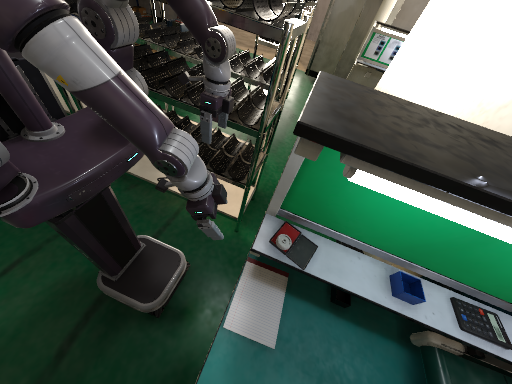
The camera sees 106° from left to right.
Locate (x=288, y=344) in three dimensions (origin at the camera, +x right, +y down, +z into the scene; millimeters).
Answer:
(126, 593, 749)

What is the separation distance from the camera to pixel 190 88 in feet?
3.57

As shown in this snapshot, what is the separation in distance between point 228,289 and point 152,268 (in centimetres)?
58.5

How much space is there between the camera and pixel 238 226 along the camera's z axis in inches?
69.50

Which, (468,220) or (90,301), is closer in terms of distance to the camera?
(468,220)

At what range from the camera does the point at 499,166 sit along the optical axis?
0.900ft

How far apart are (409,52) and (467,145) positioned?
75.77 inches

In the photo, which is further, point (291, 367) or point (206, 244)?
point (206, 244)

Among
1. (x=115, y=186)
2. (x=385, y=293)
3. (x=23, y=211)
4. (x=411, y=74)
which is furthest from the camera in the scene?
(x=115, y=186)

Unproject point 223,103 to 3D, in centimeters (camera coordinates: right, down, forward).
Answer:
(-8.7, -23.7, 51.6)

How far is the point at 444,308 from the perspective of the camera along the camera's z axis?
635 millimetres

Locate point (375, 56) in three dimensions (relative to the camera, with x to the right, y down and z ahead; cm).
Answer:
(188.9, -214.1, 304.7)

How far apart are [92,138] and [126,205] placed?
1.46 metres

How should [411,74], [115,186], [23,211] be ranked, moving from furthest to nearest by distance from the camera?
[115,186], [411,74], [23,211]

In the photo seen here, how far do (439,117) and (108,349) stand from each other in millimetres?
1834

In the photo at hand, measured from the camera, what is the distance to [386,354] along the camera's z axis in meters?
0.79

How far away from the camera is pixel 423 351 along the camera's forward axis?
0.74 m

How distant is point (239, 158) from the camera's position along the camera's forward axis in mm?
1481

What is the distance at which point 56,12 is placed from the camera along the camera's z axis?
7.55 inches

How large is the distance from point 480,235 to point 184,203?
6.369 ft

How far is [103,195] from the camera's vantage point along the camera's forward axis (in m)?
0.86

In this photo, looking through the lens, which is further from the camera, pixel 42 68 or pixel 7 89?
pixel 7 89

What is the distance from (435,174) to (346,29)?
20.670 feet
